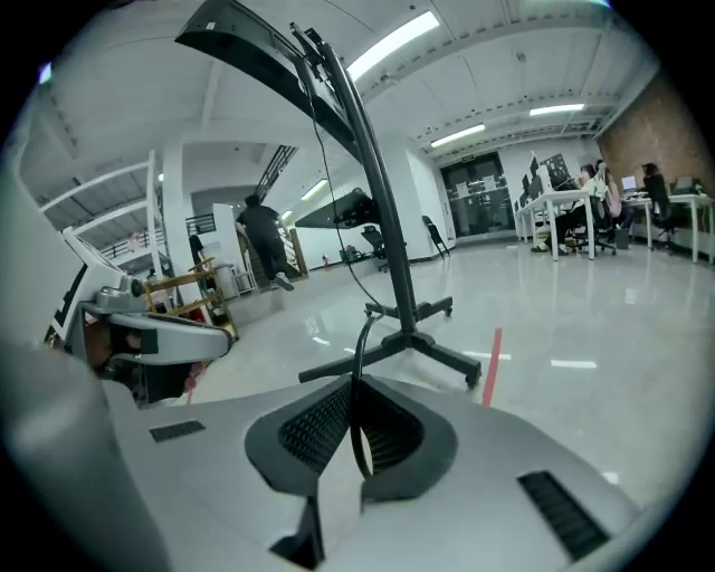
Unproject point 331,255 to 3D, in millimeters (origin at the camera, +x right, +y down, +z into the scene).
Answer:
(-818, -1164, 5206)

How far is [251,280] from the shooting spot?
10.616 feet

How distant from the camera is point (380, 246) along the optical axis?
3.372m

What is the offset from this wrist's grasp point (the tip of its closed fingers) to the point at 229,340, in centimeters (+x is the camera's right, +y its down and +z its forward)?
(-11.8, -0.6, 3.3)

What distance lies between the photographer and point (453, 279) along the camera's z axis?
5.331ft

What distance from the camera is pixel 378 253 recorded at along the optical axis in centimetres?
339.0

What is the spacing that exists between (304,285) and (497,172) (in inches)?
230.19

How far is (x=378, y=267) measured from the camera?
142.81 inches

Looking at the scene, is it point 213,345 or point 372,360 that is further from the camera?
point 372,360

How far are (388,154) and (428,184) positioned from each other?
1190 mm

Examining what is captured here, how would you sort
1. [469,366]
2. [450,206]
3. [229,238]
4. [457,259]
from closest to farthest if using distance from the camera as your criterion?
[469,366]
[457,259]
[229,238]
[450,206]

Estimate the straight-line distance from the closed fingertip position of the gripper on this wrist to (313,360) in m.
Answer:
0.838

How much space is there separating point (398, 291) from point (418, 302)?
0.777m

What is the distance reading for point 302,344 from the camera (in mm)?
1063

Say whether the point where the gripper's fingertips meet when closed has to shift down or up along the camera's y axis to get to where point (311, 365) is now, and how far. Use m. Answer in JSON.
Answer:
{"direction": "down", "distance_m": 0.317}

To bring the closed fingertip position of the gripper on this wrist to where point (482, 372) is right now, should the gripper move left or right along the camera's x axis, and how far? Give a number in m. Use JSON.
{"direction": "right", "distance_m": 0.434}

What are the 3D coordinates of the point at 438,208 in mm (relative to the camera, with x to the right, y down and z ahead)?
(2066, -2140, 3807)

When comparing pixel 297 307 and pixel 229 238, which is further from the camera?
pixel 229 238

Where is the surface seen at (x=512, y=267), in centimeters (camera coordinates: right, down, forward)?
(172.4, -27.7, 148.5)

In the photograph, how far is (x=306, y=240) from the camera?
19.125 ft

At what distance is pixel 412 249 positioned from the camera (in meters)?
3.448

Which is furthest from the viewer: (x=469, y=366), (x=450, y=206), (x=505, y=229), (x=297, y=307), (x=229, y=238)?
(x=450, y=206)

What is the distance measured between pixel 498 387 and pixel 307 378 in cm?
62.8

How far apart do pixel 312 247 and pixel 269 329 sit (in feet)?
15.351

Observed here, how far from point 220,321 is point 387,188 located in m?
1.878

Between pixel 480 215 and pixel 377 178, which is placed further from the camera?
pixel 480 215

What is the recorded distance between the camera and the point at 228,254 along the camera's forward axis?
3243 millimetres
